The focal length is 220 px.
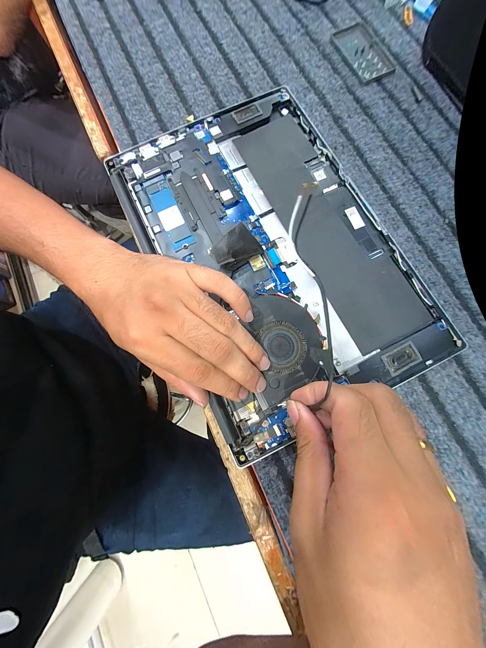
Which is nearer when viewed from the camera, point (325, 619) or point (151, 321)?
point (325, 619)

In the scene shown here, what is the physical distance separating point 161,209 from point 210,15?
0.967 ft

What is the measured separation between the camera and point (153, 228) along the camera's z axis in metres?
0.212

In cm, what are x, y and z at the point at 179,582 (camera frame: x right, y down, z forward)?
(-22.4, 91.5, 78.0)

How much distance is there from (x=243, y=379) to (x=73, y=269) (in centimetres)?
15.9

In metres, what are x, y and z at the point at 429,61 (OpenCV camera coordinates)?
(0.206, -0.290, 0.243)

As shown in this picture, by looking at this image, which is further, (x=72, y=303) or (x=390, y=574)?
(x=72, y=303)

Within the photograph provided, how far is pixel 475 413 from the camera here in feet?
0.600

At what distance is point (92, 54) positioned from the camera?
278mm

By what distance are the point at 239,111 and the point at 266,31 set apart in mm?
146

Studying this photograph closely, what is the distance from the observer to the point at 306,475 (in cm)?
11.9

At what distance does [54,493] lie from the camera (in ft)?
0.690

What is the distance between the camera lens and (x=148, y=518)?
34.8 centimetres

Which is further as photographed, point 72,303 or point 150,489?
point 72,303

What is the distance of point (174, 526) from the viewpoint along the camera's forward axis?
35.4 centimetres

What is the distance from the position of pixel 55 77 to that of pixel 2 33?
1.040 ft

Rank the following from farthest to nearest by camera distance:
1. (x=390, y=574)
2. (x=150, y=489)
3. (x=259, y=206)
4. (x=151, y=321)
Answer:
(x=150, y=489)
(x=259, y=206)
(x=151, y=321)
(x=390, y=574)

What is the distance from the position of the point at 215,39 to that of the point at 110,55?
0.133 m

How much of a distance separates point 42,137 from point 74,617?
1.301m

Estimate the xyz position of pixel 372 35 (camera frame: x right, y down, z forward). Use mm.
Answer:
(155, -344, 263)

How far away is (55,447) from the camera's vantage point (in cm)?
23.3

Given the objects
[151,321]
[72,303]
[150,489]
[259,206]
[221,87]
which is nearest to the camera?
[151,321]

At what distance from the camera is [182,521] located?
1.173 ft
